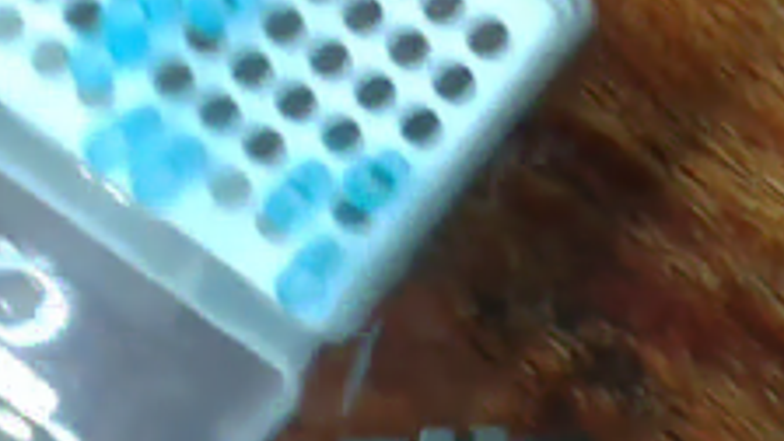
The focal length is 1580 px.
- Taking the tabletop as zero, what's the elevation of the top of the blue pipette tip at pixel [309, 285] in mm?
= 66
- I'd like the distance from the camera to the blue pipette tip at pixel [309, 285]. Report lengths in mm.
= 289
